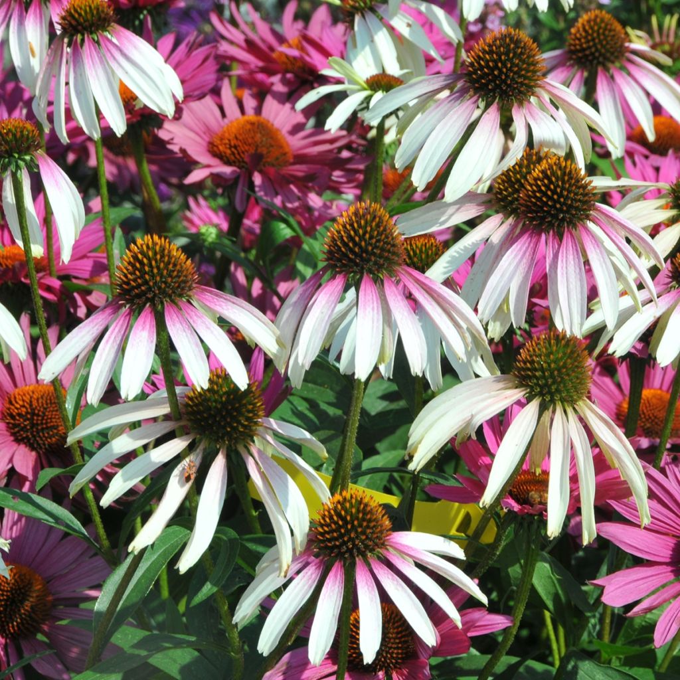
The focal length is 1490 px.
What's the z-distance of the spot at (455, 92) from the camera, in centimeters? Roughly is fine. Approx. 54 cm.
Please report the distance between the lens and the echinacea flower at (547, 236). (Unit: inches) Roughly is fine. Approx. 20 in.
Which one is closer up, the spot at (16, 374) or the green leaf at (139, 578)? The green leaf at (139, 578).
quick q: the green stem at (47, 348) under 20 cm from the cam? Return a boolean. False
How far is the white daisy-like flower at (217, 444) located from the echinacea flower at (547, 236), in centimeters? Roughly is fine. Approx. 14 cm.
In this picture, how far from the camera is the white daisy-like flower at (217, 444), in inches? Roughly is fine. Approx. 18 in.
